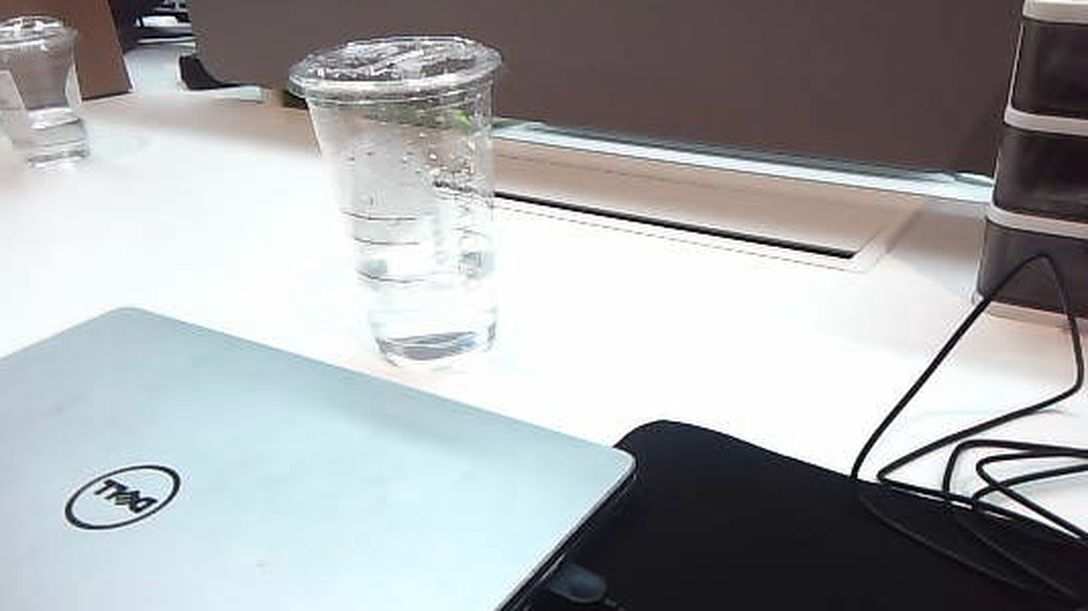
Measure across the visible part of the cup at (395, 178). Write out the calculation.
Actual size ≈ 15.7 cm
Endpoints: (395, 37), (395, 363)
Size in the image = 363 − 37 = 326 px
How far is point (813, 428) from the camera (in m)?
0.410
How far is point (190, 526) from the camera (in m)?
0.333
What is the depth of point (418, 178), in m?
0.412
